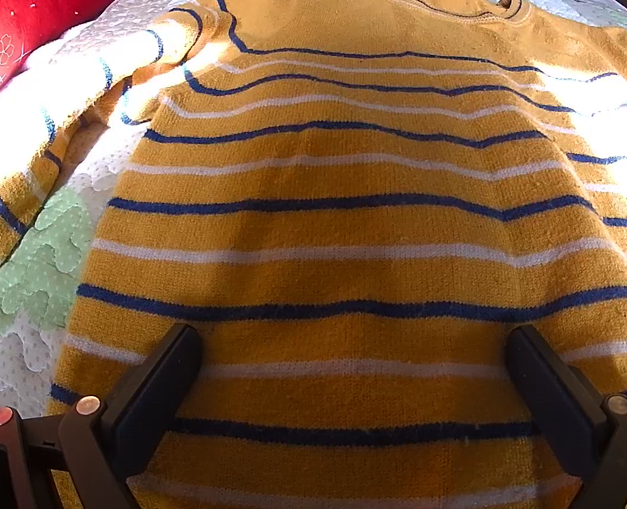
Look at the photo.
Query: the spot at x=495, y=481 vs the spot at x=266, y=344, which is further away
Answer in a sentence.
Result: Of the spot at x=495, y=481 and the spot at x=266, y=344, the camera is farther from the spot at x=266, y=344.
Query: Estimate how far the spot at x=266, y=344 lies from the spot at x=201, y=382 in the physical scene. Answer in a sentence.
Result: The distance from the spot at x=201, y=382 to the spot at x=266, y=344 is 2.3 centimeters.
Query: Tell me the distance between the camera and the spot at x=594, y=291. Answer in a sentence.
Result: In camera coordinates, the spot at x=594, y=291 has a depth of 9.2 centimeters.
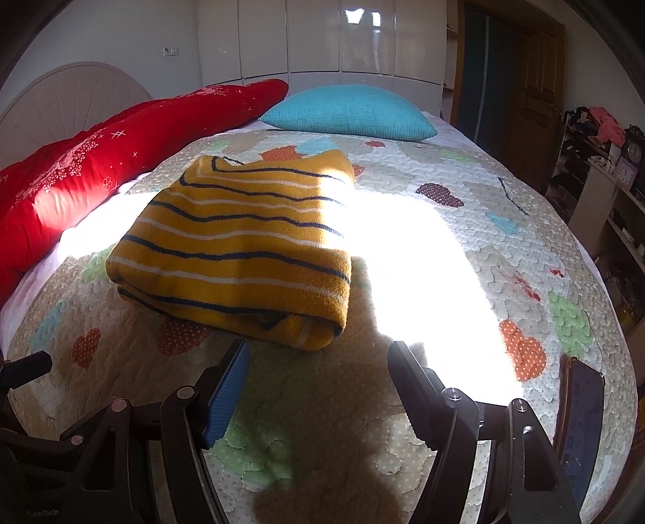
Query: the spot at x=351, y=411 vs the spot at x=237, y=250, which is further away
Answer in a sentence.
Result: Of the spot at x=351, y=411 and the spot at x=237, y=250, the camera is farther from the spot at x=237, y=250.
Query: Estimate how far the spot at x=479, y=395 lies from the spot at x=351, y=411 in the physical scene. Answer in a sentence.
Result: The distance from the spot at x=351, y=411 to the spot at x=479, y=395 is 9.2 centimeters.
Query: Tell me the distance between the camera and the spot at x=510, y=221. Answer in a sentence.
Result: In camera coordinates, the spot at x=510, y=221 has a depth of 28.0 centimeters.
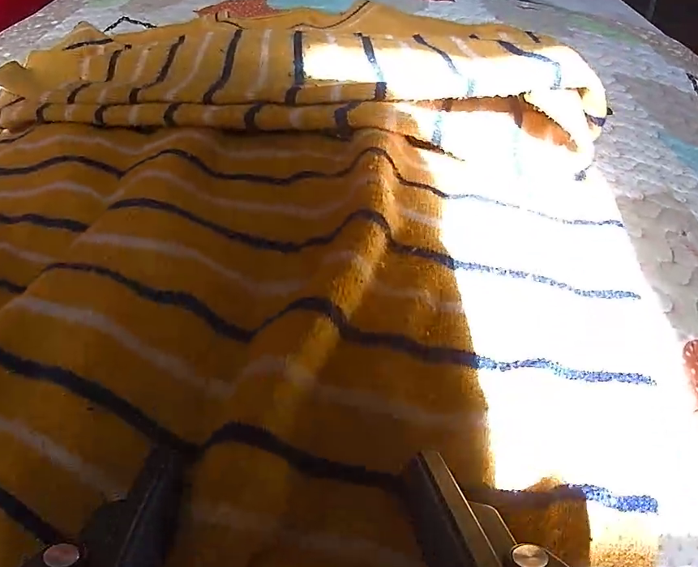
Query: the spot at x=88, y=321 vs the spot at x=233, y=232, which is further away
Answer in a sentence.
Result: Of the spot at x=88, y=321 and the spot at x=233, y=232, the camera is farther from the spot at x=233, y=232.
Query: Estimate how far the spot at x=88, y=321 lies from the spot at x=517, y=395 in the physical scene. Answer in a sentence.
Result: The distance from the spot at x=517, y=395 to the spot at x=88, y=321 is 12.8 centimeters.
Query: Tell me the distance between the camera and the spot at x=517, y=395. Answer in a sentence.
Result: In camera coordinates, the spot at x=517, y=395 has a depth of 13.9 centimeters.
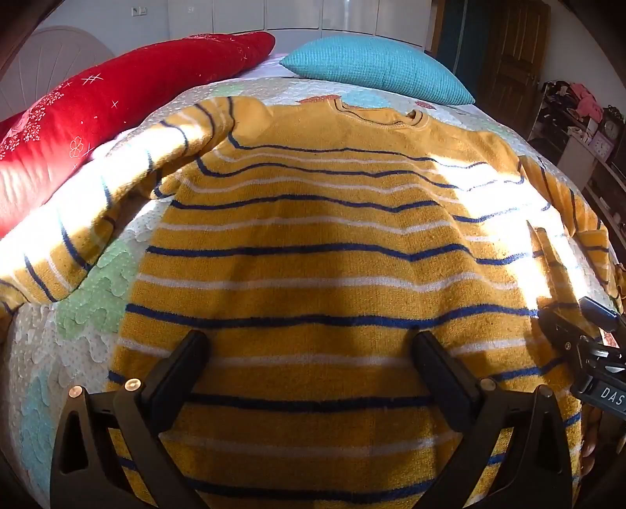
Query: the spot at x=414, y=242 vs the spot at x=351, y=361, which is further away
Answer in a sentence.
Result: Of the spot at x=414, y=242 and the spot at x=351, y=361, the camera is farther from the spot at x=414, y=242.
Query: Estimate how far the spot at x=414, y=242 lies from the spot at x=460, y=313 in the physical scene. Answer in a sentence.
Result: The distance from the spot at x=460, y=313 to the spot at x=414, y=242 is 5.2 centimeters.
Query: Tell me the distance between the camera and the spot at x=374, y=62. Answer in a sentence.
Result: In camera coordinates, the spot at x=374, y=62 has a depth of 35.4 centimeters.
